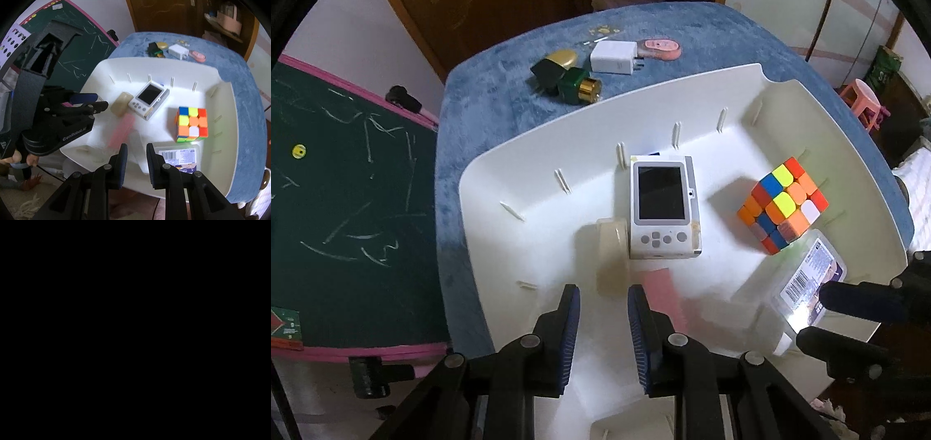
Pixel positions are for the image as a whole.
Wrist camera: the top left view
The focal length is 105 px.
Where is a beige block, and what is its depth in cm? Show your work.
Pixel: (121, 103)
Edge pixels: (114, 114), (130, 93)
Size in the image = √((130 − 114)² + (114 − 93)²) = 26 px
Actual size ≈ 5.8 cm
Distance = focal length × actual size ÷ size in the image = 105 × 5.8 ÷ 26 = 23.4 cm
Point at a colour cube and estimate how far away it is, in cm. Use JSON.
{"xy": [192, 124], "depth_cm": 15.5}
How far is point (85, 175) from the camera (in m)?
0.066
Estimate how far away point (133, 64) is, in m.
0.221
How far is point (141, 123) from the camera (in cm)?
23.1
